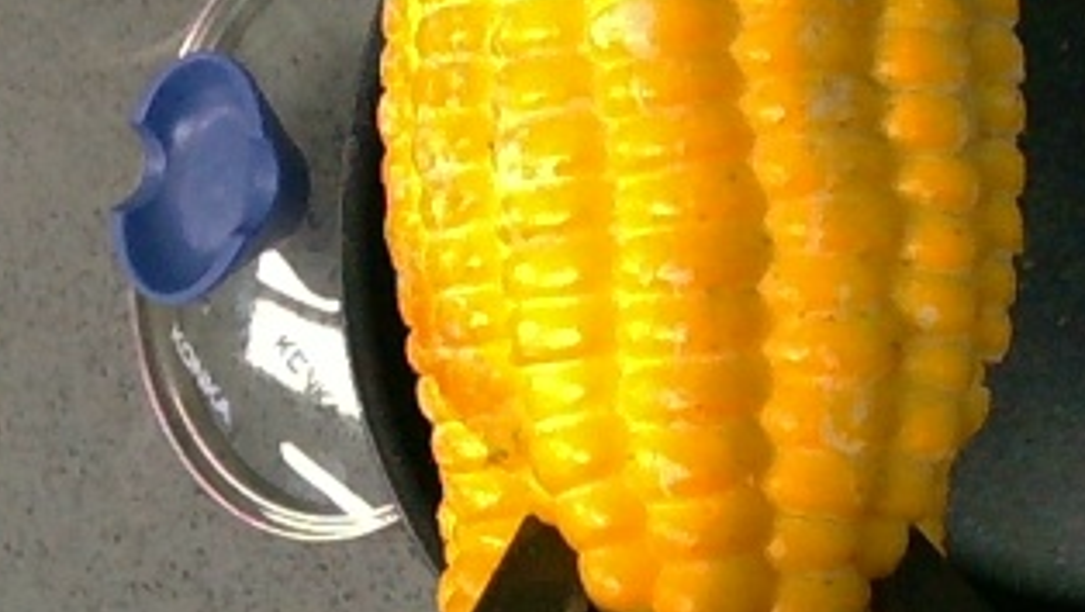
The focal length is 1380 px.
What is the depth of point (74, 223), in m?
0.452
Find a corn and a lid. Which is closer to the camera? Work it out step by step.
Corn: at (706, 112), depth ≈ 8.3 cm
Lid: at (247, 364), depth ≈ 37.9 cm
Comparison: 8.3 < 37.9
Closer to the camera: corn
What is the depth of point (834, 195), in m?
0.083
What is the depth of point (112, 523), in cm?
41.2
